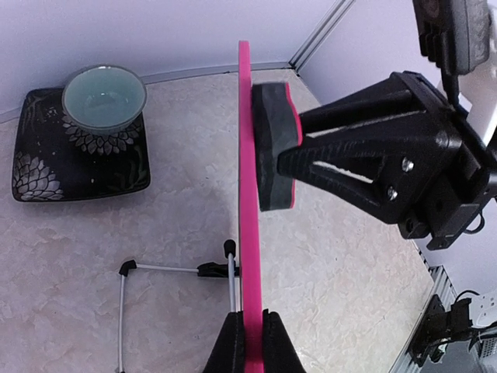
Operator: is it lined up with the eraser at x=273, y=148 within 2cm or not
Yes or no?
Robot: No.
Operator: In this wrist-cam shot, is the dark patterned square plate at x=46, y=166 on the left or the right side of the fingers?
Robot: Left.
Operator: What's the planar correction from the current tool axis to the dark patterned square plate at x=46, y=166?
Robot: 27.3cm left / 2.0cm down.
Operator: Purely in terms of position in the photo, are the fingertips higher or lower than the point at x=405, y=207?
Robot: Lower.
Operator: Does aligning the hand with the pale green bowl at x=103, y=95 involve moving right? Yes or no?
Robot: No.
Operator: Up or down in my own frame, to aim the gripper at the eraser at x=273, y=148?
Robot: Up.
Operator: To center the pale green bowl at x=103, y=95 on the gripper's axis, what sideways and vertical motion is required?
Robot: 21.5cm left / 5.5cm up.
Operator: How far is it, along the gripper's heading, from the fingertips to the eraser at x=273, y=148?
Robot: 5.5cm.
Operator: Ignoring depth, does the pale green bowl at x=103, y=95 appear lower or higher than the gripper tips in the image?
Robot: Higher.
